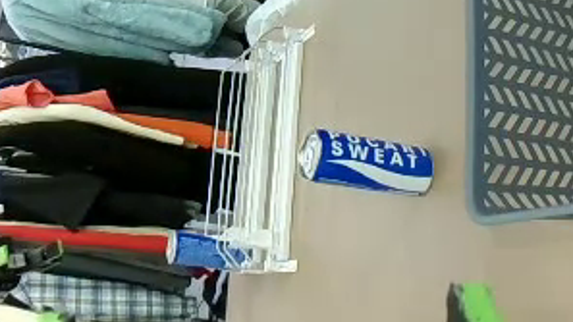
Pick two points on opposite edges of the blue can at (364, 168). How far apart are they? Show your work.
Actual size: about 5.0 cm
Edge pixels: (362, 188), (369, 139)
Size in the image = sqrt((369 - 362)^2 + (188 - 139)^2) = 49 px
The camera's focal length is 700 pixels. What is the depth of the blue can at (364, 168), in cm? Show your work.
Distance = focal length * actual size / size in the image = 700 * 5.0 / 49 = 71.4 cm
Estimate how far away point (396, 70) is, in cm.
84.2
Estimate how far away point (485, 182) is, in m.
0.448
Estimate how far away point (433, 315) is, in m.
0.668
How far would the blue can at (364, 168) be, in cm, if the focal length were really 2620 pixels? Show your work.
Distance = focal length * actual size / size in the image = 2620 * 5.0 / 49 = 267.3 cm
